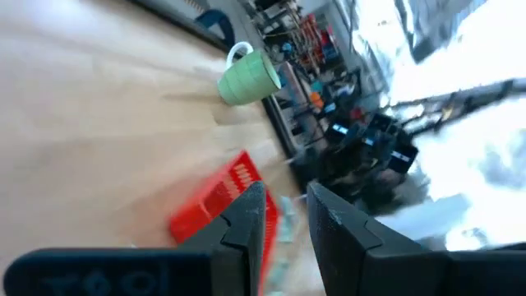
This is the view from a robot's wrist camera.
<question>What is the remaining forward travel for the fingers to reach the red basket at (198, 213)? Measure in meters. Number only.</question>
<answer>0.110</answer>
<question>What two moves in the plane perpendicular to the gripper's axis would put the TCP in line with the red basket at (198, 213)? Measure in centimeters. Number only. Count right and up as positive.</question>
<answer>[-7.1, -8.0]</answer>
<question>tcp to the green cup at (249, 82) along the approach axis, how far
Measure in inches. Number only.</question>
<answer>15.9</answer>
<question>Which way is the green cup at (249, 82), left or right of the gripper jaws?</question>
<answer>left</answer>
